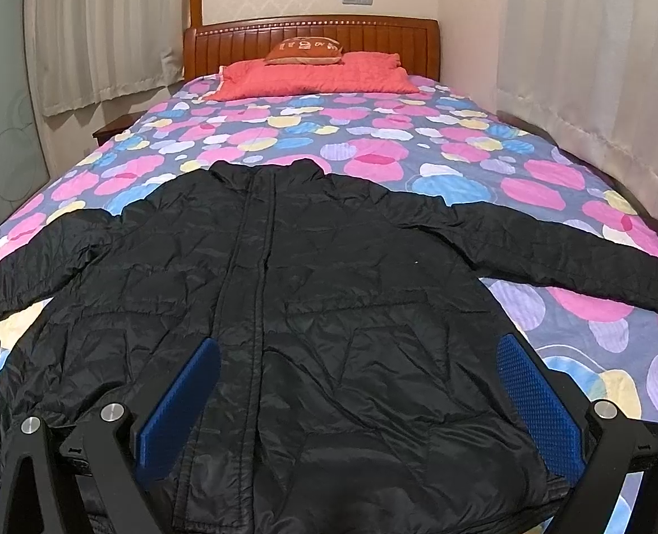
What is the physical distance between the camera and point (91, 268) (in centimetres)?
36.5

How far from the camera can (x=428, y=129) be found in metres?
0.873

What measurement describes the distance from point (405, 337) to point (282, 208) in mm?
282

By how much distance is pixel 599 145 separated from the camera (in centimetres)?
55.8

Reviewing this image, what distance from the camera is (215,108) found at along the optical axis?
121.6 centimetres

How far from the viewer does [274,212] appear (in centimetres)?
47.0

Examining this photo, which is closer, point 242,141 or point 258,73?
point 242,141

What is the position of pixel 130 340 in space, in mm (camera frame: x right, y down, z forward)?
(-182, 70, 273)

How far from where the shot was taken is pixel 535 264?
1.110 ft

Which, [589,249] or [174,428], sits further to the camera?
[589,249]

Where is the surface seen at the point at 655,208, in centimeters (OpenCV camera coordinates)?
(58.4, -9.4, 40.1)

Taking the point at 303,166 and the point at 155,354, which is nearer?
the point at 155,354

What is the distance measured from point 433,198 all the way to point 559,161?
47.8 cm

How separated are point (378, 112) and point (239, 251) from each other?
824 mm

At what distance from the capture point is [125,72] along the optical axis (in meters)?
1.568

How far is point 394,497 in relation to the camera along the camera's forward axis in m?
0.178

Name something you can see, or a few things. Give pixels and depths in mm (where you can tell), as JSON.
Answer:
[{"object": "curtain", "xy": [636, 64]}, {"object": "jacket", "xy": [328, 316], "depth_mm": 296}, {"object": "small orange cushion", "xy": [306, 50], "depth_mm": 1319}]

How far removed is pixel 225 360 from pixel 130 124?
1835 mm
